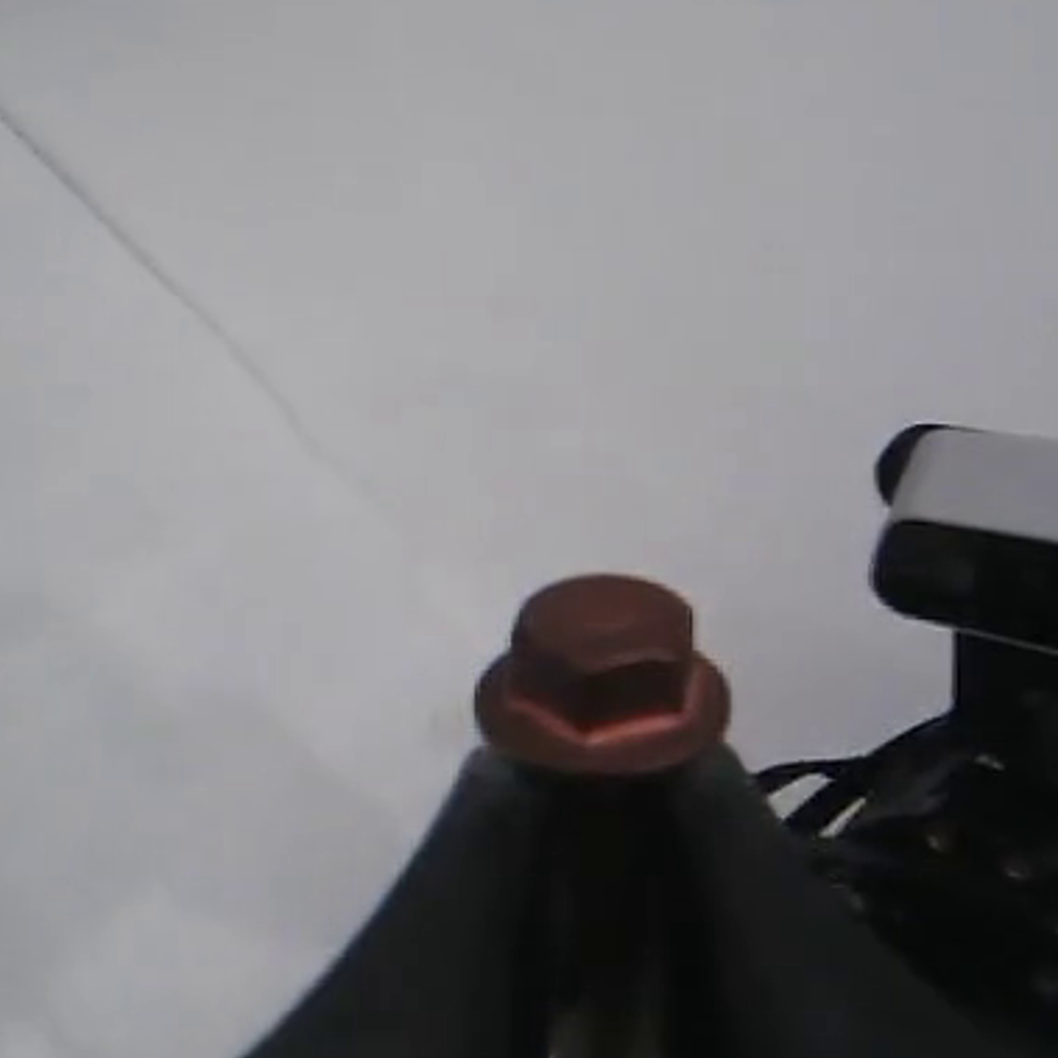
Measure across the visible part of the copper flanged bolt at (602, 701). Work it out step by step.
True size ~ 1.6 cm
Edges: (602, 576), (602, 774)
Size in pixels = 774 - 576 = 198 px
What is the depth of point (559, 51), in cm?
62.8
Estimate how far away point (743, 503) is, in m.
0.66
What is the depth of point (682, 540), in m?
0.67
